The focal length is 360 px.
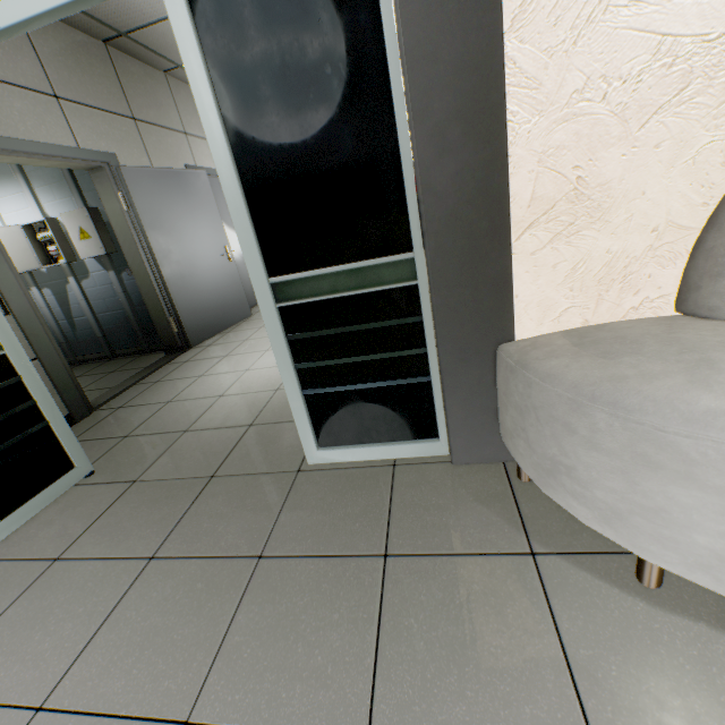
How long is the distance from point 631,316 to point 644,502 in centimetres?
75

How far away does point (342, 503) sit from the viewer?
1.60 meters

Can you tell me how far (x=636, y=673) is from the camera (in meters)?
0.88

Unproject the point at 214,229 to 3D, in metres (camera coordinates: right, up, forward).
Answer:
(-2.01, 1.81, 4.92)

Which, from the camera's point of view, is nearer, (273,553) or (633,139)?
(633,139)

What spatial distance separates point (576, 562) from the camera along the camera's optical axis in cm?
116

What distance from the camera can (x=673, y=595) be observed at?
102 centimetres

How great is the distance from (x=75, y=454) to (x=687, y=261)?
3.08 metres

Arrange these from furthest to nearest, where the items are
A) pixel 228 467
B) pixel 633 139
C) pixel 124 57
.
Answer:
1. pixel 124 57
2. pixel 228 467
3. pixel 633 139

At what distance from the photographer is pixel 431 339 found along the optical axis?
1534 millimetres

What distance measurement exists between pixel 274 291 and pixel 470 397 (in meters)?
0.95

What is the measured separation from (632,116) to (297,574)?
1.87 m

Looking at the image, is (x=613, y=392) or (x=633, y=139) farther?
(x=633, y=139)

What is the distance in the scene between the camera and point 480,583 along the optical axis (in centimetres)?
116

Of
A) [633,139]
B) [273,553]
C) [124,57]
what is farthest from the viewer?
[124,57]

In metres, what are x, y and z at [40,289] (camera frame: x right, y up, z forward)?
(-4.14, 0.94, 4.65)

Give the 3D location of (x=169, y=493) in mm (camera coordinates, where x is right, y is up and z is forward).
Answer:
(-1018, -690, 1911)

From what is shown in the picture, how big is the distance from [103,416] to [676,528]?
3683 millimetres

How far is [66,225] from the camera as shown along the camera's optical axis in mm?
4094

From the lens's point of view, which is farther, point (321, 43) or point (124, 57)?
point (124, 57)

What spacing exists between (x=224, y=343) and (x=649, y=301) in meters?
4.18

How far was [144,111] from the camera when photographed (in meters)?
4.30

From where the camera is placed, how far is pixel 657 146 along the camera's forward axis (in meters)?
1.13
